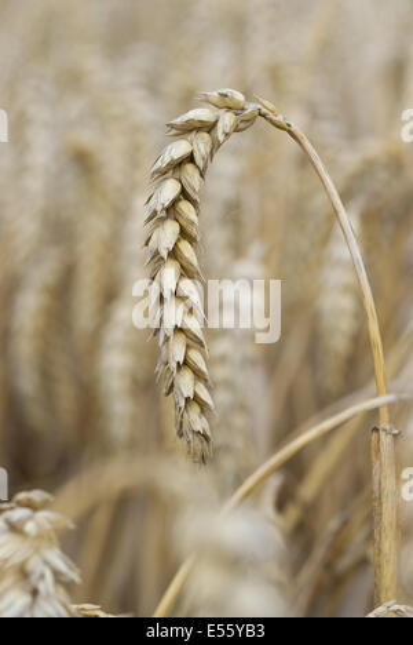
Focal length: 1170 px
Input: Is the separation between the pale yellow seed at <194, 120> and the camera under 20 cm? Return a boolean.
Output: False
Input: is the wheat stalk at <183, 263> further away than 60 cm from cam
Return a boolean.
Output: False
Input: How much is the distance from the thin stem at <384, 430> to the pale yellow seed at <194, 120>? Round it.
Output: I'd say 9 cm.
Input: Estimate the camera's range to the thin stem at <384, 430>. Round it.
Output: 28 cm.
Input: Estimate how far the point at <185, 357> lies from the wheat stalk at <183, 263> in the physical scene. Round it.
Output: Close to 2 cm.
